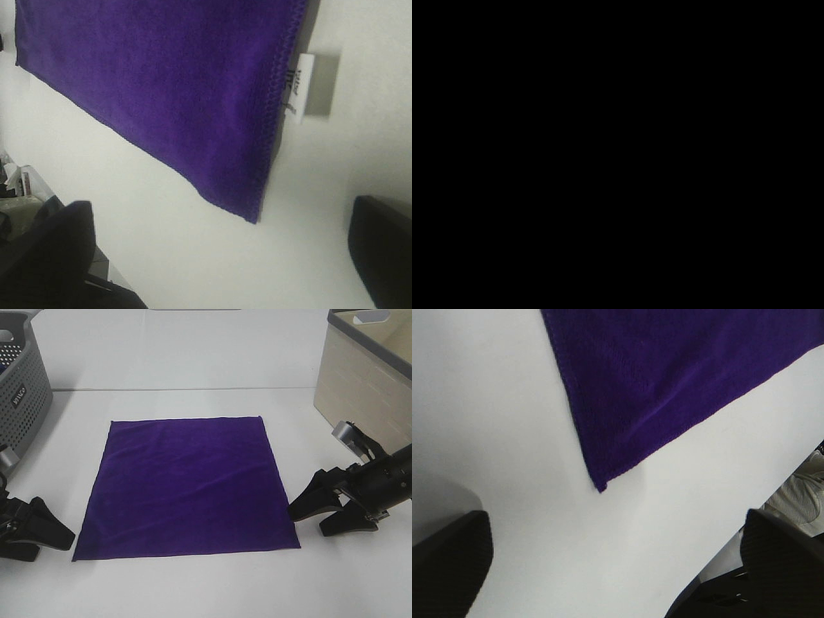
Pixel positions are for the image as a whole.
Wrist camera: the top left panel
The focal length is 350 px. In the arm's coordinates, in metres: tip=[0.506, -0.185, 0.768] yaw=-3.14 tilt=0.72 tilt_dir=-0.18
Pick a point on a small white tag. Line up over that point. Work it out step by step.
Small white tag: pixel (300, 86)
Spot straight below the gripper: (278, 191)
Gap right in the picture ~ 0.007 m
Gap up in the picture ~ 0.046 m
Picture right, in the arm's axes = (cos(yaw), sin(yaw)) = (cos(-3.14), sin(-3.14)) = (-1.000, -0.002)
Picture up, in the arm's axes = (-sin(yaw), cos(yaw)) = (0.002, -1.000)
Move = gap right * picture right + gap up * picture up = 0.007 * (-1.000, -0.002) + 0.046 * (0.002, -1.000) = (-0.007, -0.046) m
Goal = tip + move = (0.506, -0.185) + (-0.007, -0.046) = (0.499, -0.231) m
Length of the move = sqrt((-0.007)**2 + (-0.046)**2) = 0.047 m
Lined up to begin with (within 0.02 m)? 0.047 >= 0.02, so no
